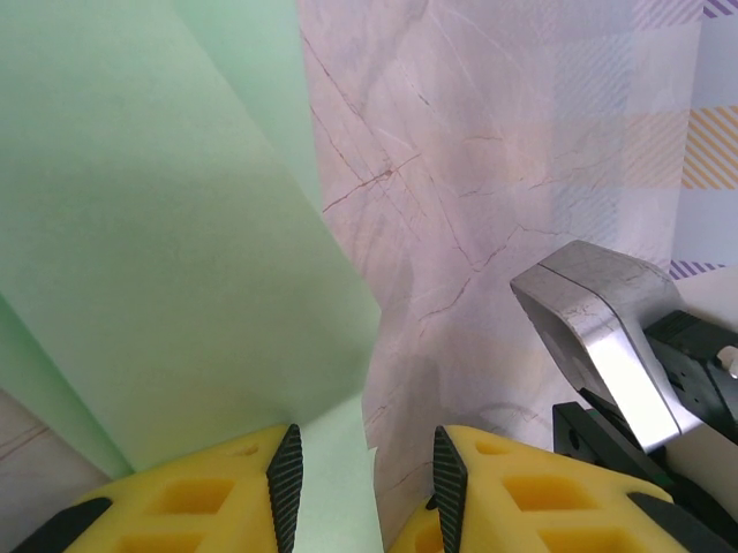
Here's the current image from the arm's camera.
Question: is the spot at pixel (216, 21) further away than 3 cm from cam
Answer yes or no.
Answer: yes

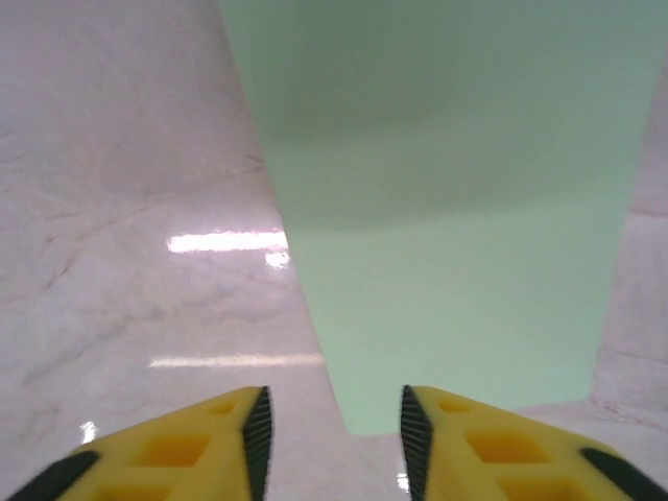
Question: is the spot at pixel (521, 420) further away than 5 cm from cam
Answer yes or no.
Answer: yes

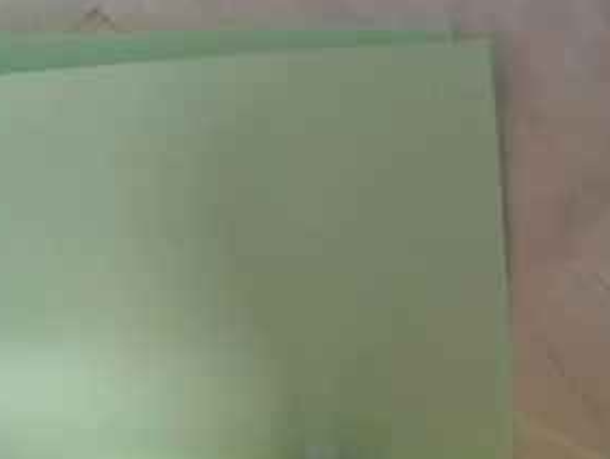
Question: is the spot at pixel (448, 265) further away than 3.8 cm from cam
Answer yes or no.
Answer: yes

